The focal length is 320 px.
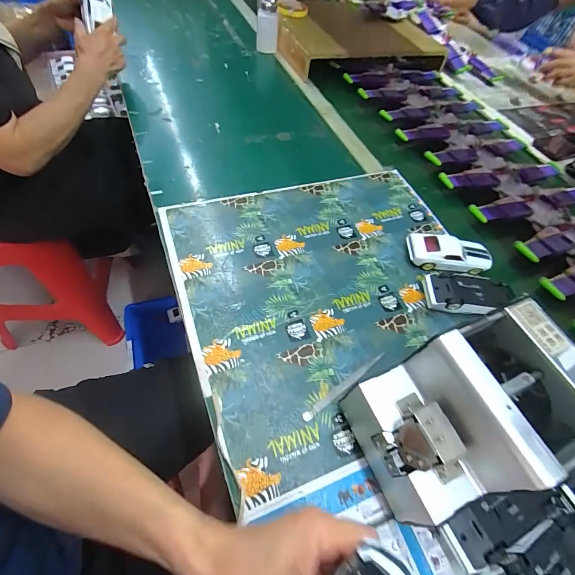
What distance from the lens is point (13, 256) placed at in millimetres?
778

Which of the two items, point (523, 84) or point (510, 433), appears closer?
point (510, 433)

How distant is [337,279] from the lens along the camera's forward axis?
18.77 inches

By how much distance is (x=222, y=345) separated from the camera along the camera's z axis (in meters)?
0.399

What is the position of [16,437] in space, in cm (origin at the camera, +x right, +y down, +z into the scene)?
(-22.8, 12.6, 26.9)

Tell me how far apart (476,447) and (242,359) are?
9.85 inches

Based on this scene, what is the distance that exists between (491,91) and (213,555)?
118.5cm

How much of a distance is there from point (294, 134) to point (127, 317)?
87.0 cm

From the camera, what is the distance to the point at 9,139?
0.528 metres

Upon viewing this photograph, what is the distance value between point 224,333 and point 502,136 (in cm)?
76.4

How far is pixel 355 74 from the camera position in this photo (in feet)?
2.676

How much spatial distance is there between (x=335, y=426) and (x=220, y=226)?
33.6cm

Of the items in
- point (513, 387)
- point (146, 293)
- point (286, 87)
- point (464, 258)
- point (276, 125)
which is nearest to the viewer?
point (513, 387)

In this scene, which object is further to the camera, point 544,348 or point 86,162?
point 86,162

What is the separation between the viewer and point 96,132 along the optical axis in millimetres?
869

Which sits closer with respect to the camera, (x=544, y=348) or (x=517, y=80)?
(x=544, y=348)

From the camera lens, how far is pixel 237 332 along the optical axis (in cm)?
41.1

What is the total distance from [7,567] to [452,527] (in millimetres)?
408

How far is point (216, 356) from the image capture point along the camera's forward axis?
39.1cm

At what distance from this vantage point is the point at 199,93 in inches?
29.82

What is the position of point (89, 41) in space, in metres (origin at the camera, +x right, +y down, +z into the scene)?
(-0.362, -0.449, 0.585)

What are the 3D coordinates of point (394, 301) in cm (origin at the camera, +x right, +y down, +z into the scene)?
(15.6, 2.0, 46.6)

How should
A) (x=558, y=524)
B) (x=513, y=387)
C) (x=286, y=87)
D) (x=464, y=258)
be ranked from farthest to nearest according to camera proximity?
(x=286, y=87) → (x=464, y=258) → (x=558, y=524) → (x=513, y=387)
